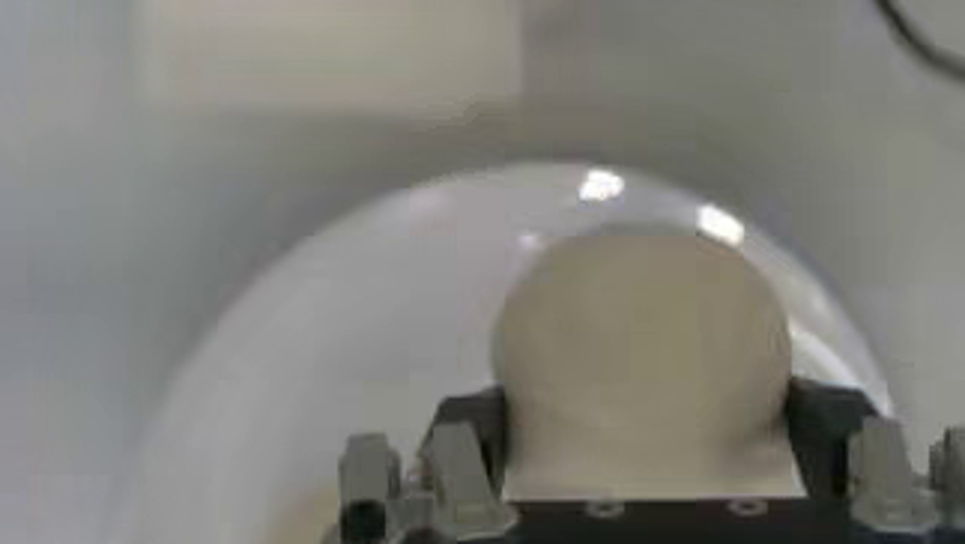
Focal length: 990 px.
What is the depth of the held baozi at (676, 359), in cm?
22.7
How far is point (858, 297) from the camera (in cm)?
43.4
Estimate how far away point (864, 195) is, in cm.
43.7
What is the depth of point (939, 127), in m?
0.45
